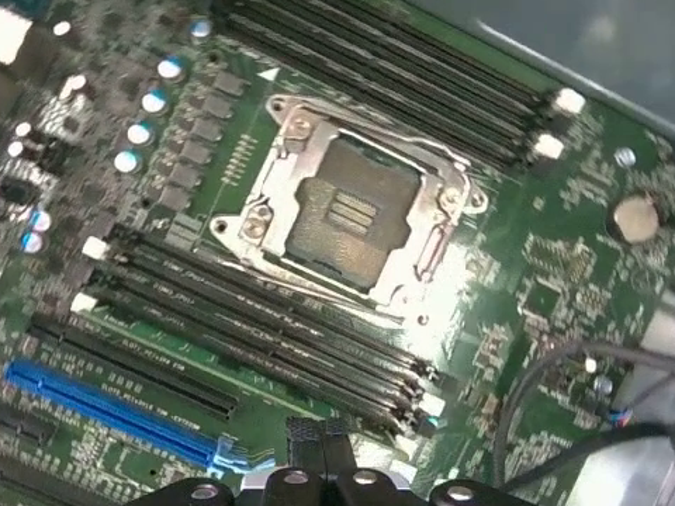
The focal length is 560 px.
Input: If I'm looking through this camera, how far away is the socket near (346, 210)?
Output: 0.236 m
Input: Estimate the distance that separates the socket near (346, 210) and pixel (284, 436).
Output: 0.101 m
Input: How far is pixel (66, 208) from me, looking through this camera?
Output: 0.222 m
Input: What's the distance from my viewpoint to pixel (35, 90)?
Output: 0.219 m
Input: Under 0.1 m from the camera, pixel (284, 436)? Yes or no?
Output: no
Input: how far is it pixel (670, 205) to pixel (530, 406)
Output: 0.111 m
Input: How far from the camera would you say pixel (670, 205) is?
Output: 0.260 m
